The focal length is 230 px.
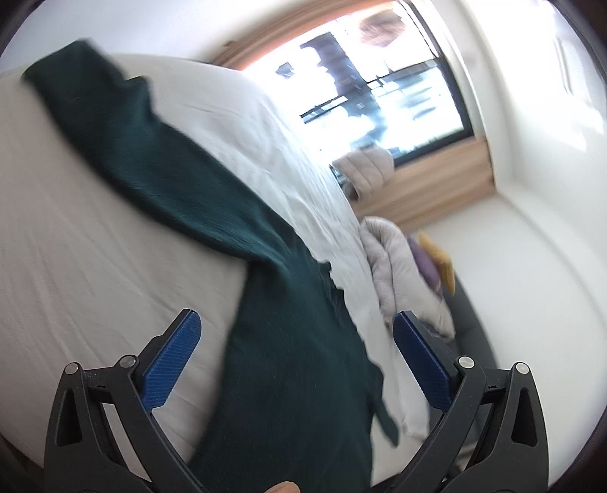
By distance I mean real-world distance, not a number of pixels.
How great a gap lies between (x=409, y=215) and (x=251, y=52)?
8.098ft

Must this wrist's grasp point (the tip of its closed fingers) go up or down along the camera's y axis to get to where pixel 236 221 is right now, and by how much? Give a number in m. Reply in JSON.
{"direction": "up", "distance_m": 0.059}

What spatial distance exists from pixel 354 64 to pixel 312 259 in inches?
134.31

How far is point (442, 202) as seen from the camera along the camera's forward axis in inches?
95.49

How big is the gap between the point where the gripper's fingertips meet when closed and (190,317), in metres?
0.059

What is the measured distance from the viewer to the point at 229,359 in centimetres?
17.6

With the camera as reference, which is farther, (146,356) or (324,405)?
(324,405)

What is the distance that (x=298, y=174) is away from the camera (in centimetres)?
70.4

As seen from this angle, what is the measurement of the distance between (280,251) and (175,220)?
17.0 cm

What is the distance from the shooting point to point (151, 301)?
0.472 feet

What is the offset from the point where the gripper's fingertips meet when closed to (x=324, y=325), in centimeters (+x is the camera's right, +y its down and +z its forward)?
(5.1, 11.4, 27.0)

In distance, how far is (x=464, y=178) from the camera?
87.06 inches

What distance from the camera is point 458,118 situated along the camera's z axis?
2154mm

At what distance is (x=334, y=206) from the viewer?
1.075 meters

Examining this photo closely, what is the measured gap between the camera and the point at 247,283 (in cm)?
24.7

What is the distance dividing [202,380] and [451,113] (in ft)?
11.484

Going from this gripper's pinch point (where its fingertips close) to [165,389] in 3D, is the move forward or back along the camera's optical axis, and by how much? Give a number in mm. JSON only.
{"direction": "back", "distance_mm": 64}

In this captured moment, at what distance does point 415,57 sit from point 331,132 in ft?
5.723

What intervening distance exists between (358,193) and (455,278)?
1.272 metres

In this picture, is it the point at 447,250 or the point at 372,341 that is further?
the point at 447,250

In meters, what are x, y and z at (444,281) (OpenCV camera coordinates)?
(1.056, 0.273, 1.415)

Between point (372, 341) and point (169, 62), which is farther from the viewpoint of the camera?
point (372, 341)

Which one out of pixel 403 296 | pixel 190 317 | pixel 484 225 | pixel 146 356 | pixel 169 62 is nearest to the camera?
pixel 146 356

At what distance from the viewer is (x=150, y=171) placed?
0.575 feet

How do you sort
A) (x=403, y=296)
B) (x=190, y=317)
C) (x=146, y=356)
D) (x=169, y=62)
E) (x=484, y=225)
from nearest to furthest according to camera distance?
1. (x=146, y=356)
2. (x=190, y=317)
3. (x=169, y=62)
4. (x=403, y=296)
5. (x=484, y=225)

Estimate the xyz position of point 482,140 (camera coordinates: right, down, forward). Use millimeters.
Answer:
(2188, -1201, 1901)

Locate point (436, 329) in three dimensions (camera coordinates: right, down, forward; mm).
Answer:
(922, 571, 1264)
